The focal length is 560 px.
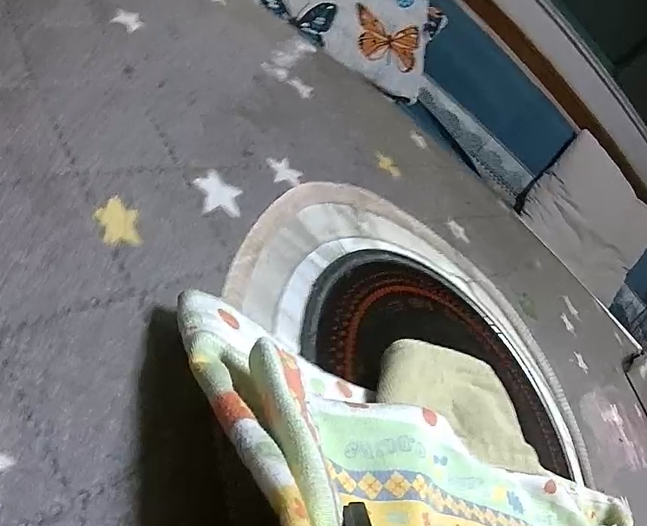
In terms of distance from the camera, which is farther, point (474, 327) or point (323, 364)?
point (474, 327)

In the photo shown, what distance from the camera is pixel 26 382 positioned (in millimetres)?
142

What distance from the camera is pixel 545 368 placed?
1.334 ft

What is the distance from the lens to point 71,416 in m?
0.145

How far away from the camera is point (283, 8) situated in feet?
4.177

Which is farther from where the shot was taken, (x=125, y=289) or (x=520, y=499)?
(x=520, y=499)

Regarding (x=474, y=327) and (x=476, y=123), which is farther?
(x=476, y=123)

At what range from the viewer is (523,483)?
225mm

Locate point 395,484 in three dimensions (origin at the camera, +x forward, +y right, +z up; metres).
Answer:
(0.182, 0.025, -0.076)

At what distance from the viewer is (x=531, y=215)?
197.2cm

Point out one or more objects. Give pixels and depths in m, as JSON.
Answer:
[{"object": "folded pale yellow cloth", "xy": [447, 390], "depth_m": 0.264}]

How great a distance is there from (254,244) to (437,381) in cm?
10.8

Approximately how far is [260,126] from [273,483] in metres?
0.238

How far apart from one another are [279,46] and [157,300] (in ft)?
0.979

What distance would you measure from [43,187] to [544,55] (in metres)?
2.320

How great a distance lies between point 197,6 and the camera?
377 mm

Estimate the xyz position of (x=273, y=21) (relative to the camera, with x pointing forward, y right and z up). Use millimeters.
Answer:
(460, -43, 213)

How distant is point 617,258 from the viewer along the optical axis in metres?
2.029
